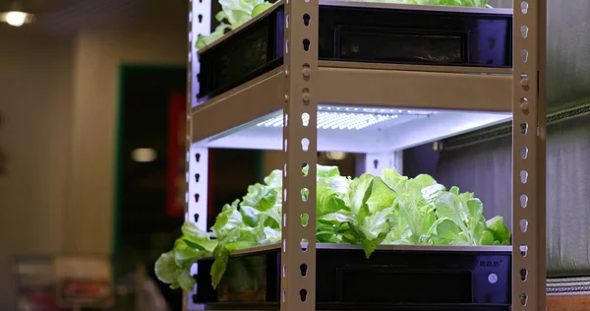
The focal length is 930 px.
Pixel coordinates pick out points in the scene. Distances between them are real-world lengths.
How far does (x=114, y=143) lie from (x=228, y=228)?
9.83ft

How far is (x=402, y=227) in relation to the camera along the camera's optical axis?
146 cm

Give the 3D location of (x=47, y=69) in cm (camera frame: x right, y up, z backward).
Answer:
(-123, 43, -462)

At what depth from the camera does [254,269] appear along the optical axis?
153 centimetres

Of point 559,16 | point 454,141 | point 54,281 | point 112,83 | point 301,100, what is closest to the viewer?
point 301,100

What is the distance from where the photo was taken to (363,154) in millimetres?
2105

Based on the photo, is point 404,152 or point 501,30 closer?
point 501,30

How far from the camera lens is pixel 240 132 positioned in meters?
1.87

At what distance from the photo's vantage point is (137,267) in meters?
4.48

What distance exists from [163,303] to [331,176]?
2846 millimetres

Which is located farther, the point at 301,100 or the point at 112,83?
the point at 112,83

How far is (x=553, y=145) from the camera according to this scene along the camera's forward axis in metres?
1.57

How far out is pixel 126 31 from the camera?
4645 millimetres

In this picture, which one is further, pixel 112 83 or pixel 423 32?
pixel 112 83

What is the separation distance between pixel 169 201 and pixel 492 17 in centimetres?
352

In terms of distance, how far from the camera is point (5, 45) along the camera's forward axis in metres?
4.59

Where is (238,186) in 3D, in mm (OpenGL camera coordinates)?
(-296, -162, -4859)

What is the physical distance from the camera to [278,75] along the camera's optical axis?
138 cm

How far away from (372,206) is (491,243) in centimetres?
22

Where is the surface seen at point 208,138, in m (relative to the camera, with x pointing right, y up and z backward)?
(-0.17, 0.03, -1.79)

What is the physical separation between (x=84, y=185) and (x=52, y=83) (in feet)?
1.77

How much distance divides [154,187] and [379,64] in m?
3.47

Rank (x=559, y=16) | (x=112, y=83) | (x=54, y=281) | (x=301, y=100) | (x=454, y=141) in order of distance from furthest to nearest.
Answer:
(x=112, y=83) → (x=54, y=281) → (x=454, y=141) → (x=559, y=16) → (x=301, y=100)
